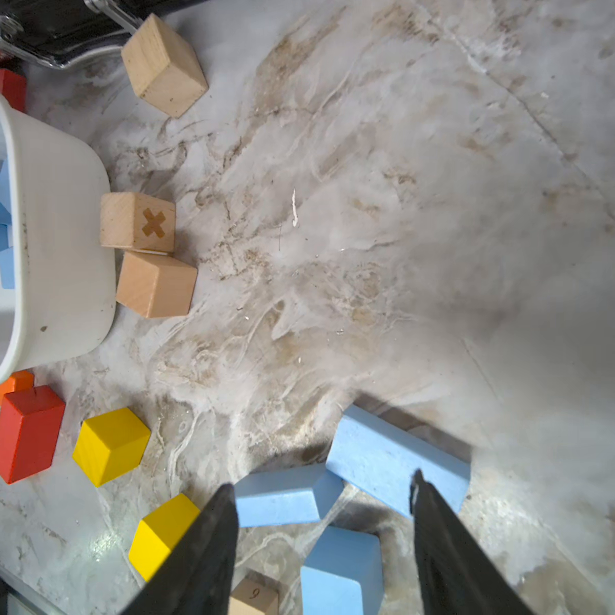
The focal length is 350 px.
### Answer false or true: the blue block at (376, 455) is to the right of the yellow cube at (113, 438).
true

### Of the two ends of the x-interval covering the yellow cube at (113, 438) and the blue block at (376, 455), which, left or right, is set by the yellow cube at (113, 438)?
left

